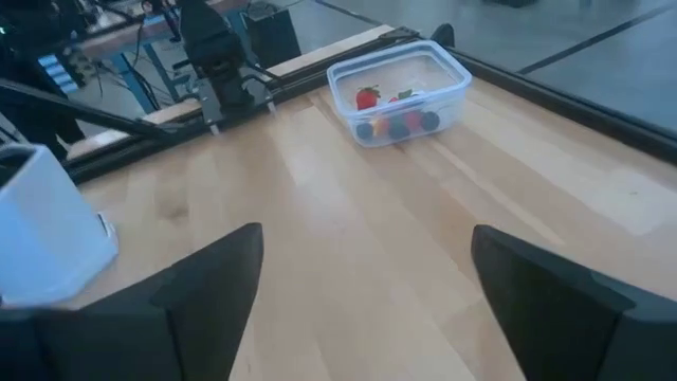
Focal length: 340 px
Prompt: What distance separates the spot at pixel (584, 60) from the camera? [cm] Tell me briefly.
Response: 214.0 centimetres from the camera.

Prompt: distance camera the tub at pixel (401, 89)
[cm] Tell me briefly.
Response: Maybe 54.4 centimetres.

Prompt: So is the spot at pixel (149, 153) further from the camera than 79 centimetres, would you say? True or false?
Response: false

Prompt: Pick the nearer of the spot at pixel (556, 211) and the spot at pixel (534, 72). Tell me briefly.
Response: Closer: the spot at pixel (556, 211)

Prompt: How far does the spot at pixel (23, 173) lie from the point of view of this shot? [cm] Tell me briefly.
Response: About 32.8 centimetres from the camera.

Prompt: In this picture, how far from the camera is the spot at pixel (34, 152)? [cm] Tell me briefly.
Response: Approximately 36.2 centimetres.

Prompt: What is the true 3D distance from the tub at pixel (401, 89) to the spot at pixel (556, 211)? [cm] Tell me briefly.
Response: roughly 30.3 centimetres

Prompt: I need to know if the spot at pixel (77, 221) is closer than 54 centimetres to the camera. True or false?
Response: true

